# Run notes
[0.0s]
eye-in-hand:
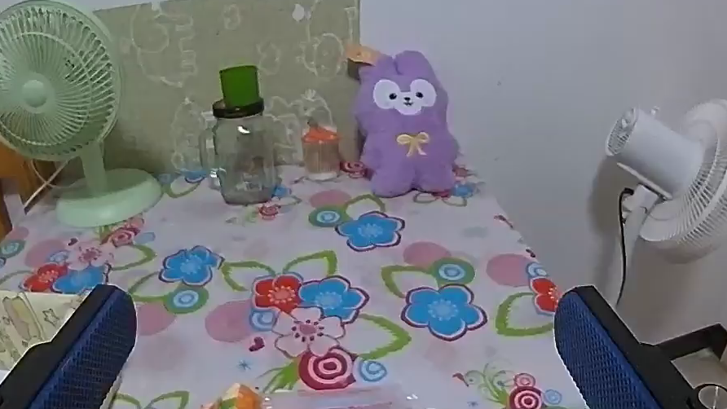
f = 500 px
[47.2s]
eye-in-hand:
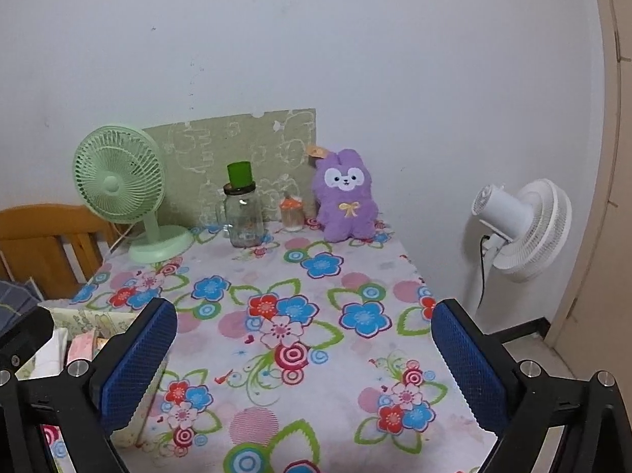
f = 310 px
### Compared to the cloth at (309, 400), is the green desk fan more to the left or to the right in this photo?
left

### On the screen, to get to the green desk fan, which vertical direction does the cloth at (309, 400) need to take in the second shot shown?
up

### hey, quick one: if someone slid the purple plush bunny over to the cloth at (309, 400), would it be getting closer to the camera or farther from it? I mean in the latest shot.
closer

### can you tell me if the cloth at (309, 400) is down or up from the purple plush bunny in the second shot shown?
down

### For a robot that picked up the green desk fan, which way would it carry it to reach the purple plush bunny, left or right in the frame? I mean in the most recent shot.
right

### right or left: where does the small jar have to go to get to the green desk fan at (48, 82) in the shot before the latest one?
left

